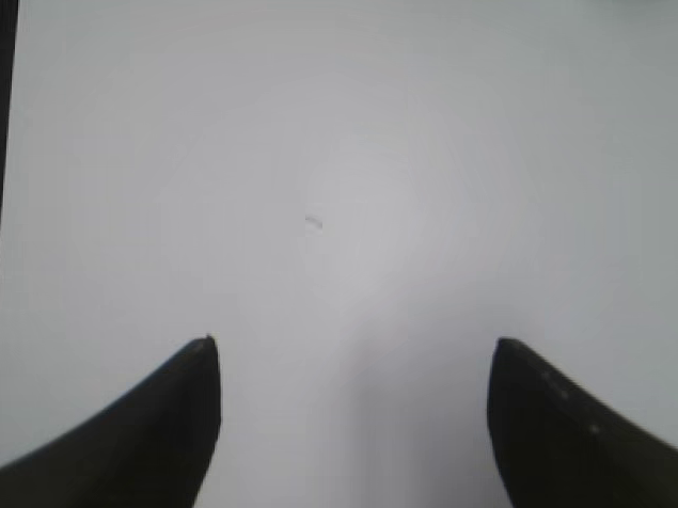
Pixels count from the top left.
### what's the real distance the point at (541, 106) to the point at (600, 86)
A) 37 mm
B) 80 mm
A

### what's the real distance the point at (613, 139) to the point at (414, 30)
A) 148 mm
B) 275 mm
A

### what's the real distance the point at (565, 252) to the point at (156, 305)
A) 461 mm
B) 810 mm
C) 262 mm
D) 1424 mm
C

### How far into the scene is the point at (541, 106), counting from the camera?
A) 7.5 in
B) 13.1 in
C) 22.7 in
B

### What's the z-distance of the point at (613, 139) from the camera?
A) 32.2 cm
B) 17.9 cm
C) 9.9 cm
A

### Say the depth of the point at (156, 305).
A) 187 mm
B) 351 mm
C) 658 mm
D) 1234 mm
B

